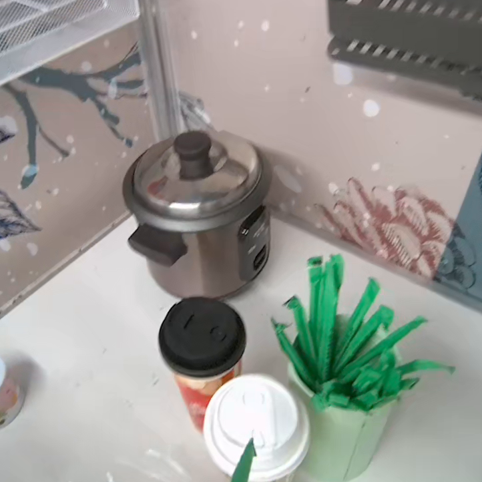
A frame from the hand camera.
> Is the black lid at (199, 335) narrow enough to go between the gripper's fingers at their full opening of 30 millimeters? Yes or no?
no
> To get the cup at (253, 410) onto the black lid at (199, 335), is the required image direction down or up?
up
